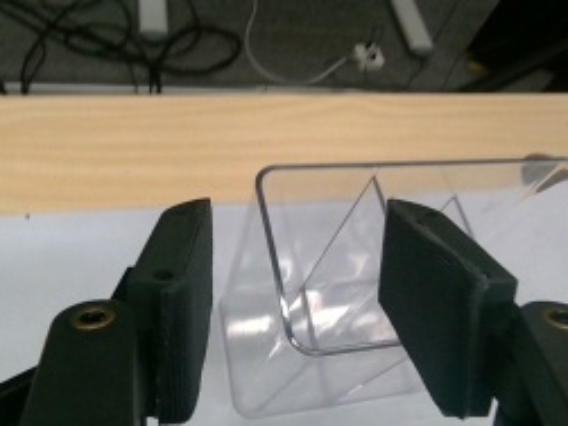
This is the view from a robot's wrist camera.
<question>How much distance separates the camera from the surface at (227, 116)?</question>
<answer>32.3 centimeters</answer>
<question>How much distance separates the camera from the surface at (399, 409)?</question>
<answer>22.5 centimeters</answer>
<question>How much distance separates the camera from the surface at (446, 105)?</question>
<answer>37.6 centimeters</answer>
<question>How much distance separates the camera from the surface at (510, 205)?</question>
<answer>19.7 centimeters</answer>
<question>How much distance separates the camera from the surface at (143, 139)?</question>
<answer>29.9 centimeters</answer>
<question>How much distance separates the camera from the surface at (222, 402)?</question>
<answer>20.9 centimeters</answer>
